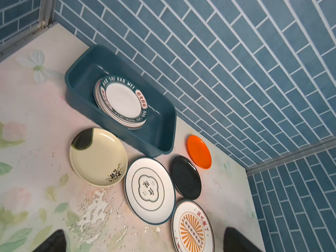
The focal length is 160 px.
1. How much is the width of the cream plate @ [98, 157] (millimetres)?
I'd estimate 154 millimetres.
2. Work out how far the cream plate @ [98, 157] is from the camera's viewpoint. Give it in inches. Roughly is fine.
Close to 17 inches.
